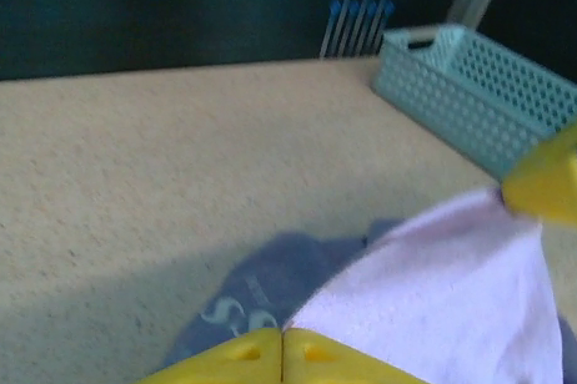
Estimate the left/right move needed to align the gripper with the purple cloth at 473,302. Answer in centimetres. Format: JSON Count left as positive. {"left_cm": -7.2}
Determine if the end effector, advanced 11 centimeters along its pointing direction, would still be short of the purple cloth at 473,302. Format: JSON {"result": false}
